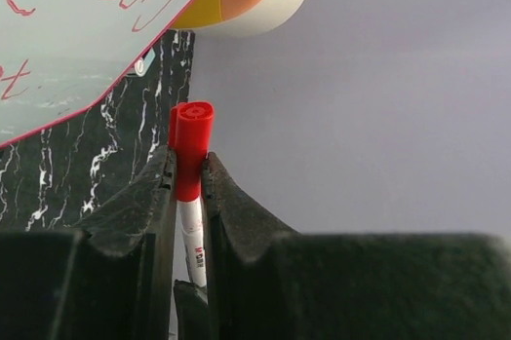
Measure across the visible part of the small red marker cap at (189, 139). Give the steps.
True size ≈ 3.3 cm
Edge pixels: (184, 201), (193, 102)
Size in pixels = √((193 - 184)² + (201 - 102)²) = 99 px
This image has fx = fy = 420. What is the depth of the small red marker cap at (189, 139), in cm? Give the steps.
Distance = focal length × true size / size in pixels = 420 × 3.3 / 99 = 14.0 cm
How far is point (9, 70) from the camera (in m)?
0.26
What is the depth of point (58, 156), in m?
0.48
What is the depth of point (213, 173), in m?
0.12
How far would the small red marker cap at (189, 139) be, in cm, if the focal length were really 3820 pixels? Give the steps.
Distance = focal length × true size / size in pixels = 3820 × 3.3 / 99 = 127.3 cm
